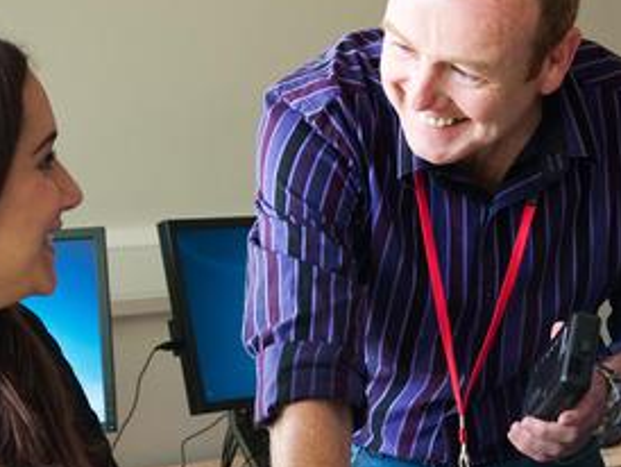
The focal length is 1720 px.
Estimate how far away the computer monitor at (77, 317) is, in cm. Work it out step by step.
Edges: (96, 226), (108, 432)
Real size ≈ 37.9 cm
Size in the image = sqrt((108 - 96)^2 + (432 - 226)^2) = 206 px
Distance from the camera = focal length * real size / size in the image = 1720 * 37.9 / 206 = 316.4 cm
